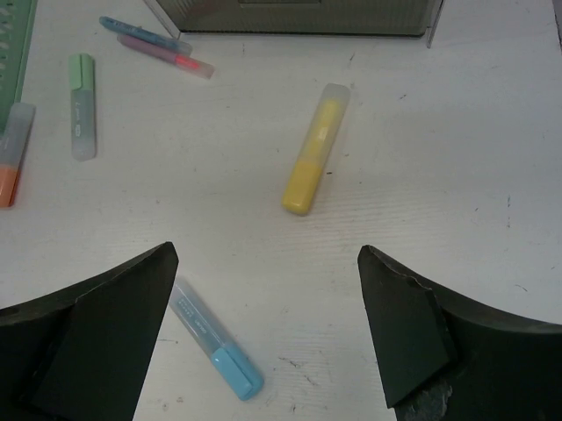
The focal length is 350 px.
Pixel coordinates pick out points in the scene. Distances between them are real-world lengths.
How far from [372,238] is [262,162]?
0.118 meters

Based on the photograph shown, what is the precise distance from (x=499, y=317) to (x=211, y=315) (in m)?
0.258

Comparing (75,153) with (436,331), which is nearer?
(436,331)

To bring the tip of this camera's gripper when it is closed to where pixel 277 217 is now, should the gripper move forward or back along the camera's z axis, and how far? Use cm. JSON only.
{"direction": "forward", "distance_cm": 15.4}

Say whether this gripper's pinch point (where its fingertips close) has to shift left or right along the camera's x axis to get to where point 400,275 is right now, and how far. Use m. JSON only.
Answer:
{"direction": "right", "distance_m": 0.043}

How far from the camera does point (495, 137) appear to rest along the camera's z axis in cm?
27.5

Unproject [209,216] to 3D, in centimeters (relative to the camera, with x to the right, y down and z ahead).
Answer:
(-6.6, 0.0, 31.8)

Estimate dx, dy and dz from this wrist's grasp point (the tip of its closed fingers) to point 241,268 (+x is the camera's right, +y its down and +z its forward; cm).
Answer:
(-2.9, 3.0, 15.3)

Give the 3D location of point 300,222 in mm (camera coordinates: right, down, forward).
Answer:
(17, 6, 298)

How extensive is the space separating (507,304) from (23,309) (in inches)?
11.49

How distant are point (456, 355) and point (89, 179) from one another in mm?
375

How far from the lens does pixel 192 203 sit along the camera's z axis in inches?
12.73

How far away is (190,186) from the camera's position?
1.072ft

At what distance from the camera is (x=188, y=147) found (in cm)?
33.4

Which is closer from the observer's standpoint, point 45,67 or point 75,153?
point 75,153

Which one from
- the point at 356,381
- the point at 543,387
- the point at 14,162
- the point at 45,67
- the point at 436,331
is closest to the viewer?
the point at 543,387

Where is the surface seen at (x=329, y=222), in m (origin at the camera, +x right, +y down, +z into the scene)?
(0.041, 0.006, 0.293)

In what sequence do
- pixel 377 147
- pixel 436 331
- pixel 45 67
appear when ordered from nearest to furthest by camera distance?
1. pixel 436 331
2. pixel 377 147
3. pixel 45 67

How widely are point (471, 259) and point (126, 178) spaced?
0.321m

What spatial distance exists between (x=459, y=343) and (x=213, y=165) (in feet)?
0.936

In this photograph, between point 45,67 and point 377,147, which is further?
point 45,67

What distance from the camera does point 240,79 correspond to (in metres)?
0.334

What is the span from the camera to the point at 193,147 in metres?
0.333

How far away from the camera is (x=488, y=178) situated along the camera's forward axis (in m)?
0.271

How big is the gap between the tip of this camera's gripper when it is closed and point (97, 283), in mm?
69

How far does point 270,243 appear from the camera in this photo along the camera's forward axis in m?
0.301

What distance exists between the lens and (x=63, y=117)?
1.230 ft
